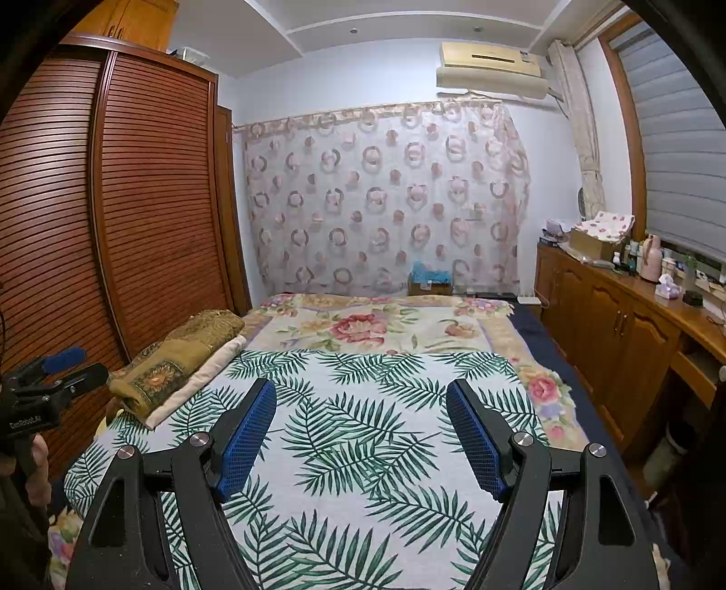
How far off is the folded ochre blanket at [177, 359] from whoever took this picture? Use mm. Leave out the unit.
434
How far off is point [575, 390] from whoever took this picture? Use mm. Leave out the unit.
696
How far off is the floral quilt at [372, 327] from whoever took this picture? Use mm. Leave out the unit.
1205
How far off is point [512, 285] from whoever took this picture? Use mm. Leave out the unit.
1983
How far off is point [211, 452] from whoever took this picture? Use mm. Leave out the unit.
70
How far off is point [375, 271] from whoever took this picture? Use mm. Leave out the unit.
2185
Could you estimate how far point [267, 342] is from the camera? Use mm. Leave out the unit.
1106
